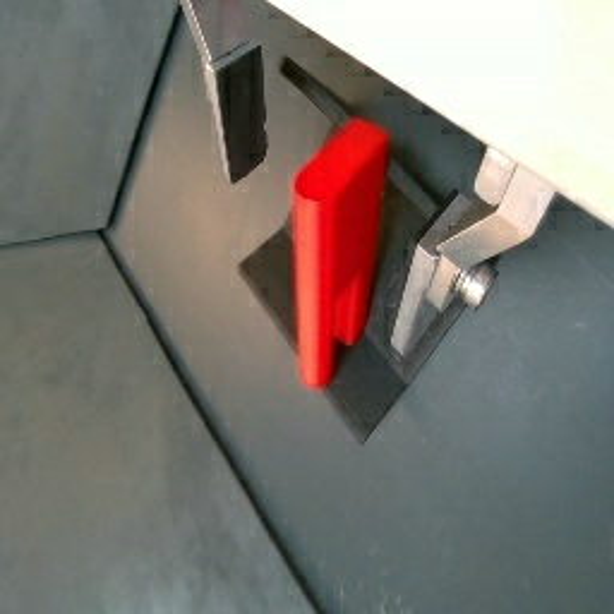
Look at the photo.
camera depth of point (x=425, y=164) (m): 0.223
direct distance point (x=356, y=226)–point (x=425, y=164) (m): 0.081
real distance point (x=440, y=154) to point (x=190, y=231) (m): 0.210
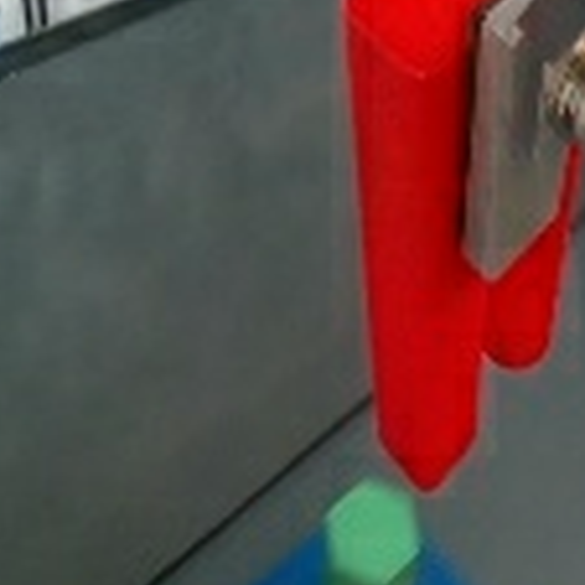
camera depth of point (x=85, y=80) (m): 0.441
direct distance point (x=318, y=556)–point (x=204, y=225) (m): 0.157
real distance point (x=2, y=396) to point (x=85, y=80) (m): 0.129
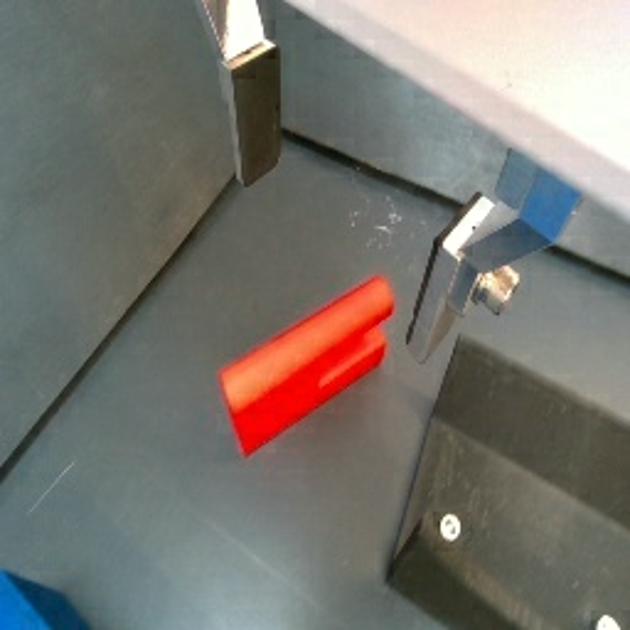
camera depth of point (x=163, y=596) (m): 0.194
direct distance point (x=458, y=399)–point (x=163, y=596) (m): 0.180
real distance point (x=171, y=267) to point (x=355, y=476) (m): 0.181
